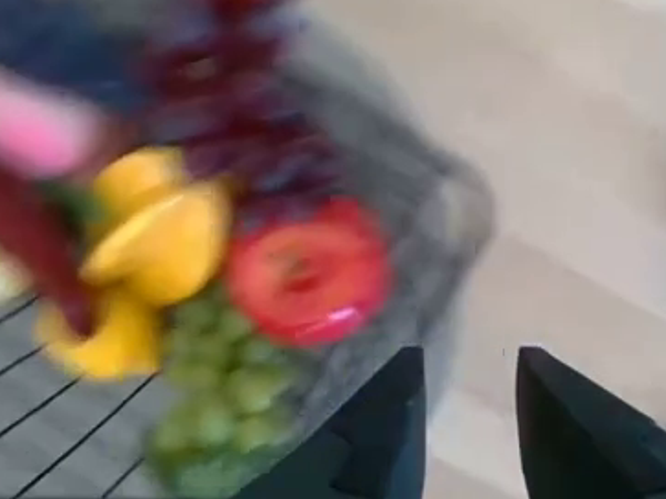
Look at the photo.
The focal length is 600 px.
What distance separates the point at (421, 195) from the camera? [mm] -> 344
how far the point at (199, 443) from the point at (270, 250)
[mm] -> 95
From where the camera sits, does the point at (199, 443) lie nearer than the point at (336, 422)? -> No.
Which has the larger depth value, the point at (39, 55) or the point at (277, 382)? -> point at (277, 382)
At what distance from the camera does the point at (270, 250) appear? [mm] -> 285
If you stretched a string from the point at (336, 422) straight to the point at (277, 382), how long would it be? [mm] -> 243
